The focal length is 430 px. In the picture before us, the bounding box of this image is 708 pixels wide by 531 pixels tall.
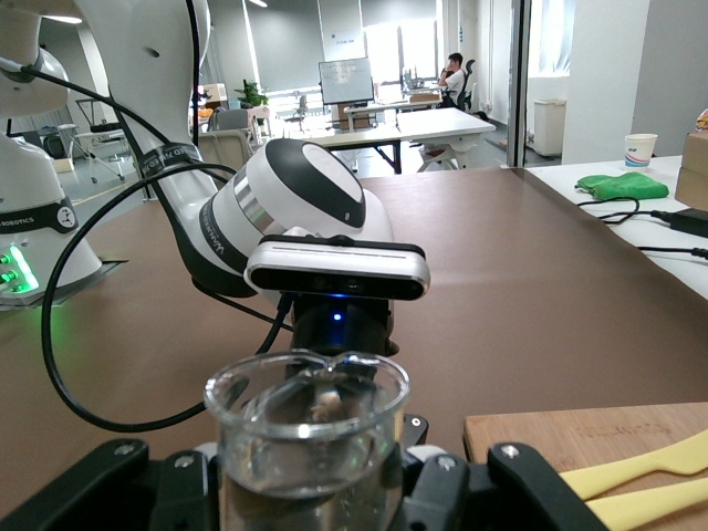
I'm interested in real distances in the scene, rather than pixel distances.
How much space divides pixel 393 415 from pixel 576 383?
1.225 feet

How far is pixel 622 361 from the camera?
1.423 ft

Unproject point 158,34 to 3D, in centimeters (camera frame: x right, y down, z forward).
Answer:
(-16.8, -19.8, 36.0)

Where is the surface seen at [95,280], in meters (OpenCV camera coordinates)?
(-0.481, 0.024, 0.782)

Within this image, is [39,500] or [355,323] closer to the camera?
[39,500]

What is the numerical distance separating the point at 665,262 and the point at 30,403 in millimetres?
847

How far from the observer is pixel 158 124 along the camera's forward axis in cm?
38.8

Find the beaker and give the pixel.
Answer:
(305, 426)

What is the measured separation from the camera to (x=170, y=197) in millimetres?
389

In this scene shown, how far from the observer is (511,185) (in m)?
1.117

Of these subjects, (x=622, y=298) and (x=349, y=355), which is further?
(x=622, y=298)

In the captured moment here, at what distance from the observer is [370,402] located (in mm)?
121

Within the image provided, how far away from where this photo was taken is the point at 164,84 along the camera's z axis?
37.8cm

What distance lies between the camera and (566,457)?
312mm

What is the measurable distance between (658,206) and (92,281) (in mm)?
1116

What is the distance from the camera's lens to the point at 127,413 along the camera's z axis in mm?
436

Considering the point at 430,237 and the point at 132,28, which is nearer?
the point at 132,28

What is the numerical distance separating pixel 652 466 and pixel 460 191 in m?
0.873
